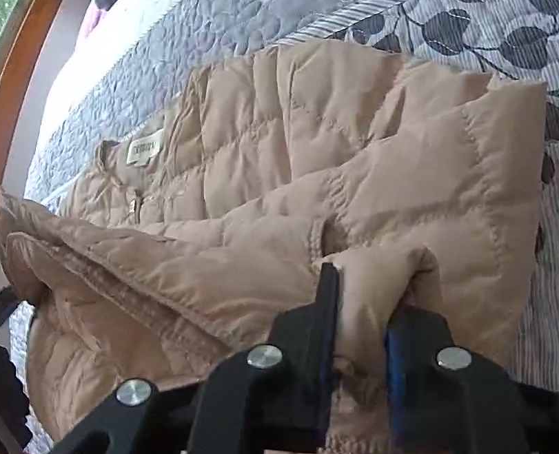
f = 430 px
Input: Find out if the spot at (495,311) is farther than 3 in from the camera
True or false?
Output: true
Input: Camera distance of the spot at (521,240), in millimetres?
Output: About 128 mm from the camera.
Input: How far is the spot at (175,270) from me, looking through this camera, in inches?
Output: That's 7.2 in.
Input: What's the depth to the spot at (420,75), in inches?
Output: That's 6.4 in.
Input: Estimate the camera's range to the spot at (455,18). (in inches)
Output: Somewhere near 7.0 in.
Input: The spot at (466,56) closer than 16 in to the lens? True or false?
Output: true
